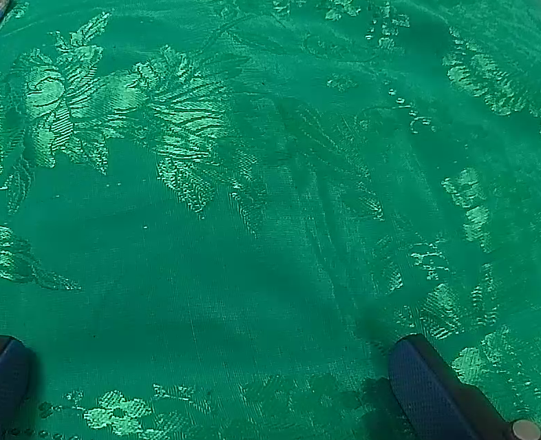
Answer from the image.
Measured from the camera, the spot at x=79, y=169 is 121 millimeters away.
The spot at x=336, y=192 is at a depth of 125 millimeters.
Measured from the camera, the spot at x=504, y=153 is 142 millimeters away.
The spot at x=79, y=169 lies at a distance from the spot at x=520, y=146 of about 161 millimeters.
Between the spot at x=520, y=146 and the spot at x=204, y=284, the more distant from the lens is the spot at x=520, y=146.
